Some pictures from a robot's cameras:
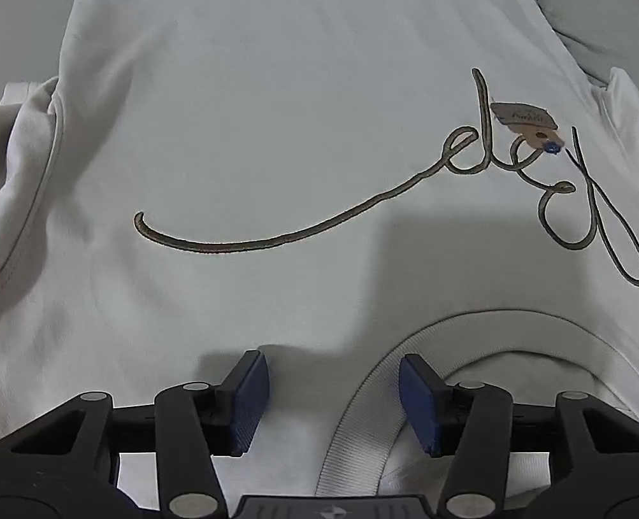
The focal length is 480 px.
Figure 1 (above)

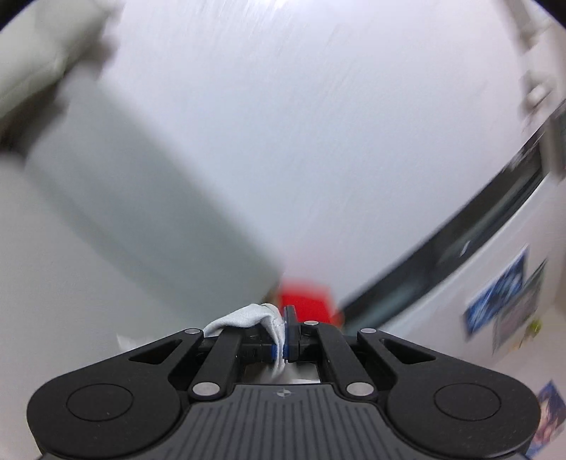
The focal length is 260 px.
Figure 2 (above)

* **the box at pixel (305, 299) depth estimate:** 88.8 centimetres
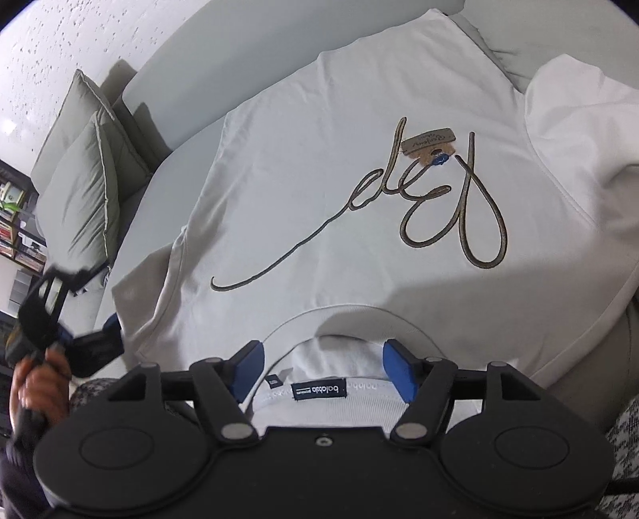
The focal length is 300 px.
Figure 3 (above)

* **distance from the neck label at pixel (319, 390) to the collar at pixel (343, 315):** 4.9 centimetres
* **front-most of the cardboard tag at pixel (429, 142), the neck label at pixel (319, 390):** the neck label
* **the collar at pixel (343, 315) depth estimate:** 18.6 centimetres
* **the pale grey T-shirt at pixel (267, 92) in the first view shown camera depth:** 26.3 centimetres
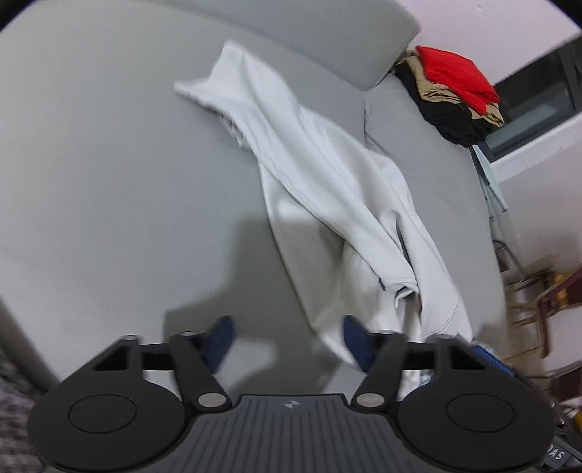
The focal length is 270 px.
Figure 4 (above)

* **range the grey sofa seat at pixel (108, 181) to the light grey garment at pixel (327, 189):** 18.2 centimetres
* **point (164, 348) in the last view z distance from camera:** 8.9 centimetres
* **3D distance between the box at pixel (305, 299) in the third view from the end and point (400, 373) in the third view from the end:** 83.5 centimetres
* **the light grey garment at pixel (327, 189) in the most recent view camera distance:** 23.6 centimetres
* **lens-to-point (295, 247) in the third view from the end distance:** 93.4 centimetres
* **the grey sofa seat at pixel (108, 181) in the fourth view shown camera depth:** 15.8 centimetres
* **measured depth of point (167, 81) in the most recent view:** 23.4 centimetres
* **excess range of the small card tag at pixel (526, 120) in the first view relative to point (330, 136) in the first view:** 3.9 centimetres
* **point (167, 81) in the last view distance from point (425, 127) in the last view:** 48.8 centimetres
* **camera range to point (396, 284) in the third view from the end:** 135.1 centimetres
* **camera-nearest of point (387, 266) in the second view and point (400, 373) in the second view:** point (400, 373) in the second view
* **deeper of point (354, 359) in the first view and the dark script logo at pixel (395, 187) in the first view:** the dark script logo at pixel (395, 187) in the first view
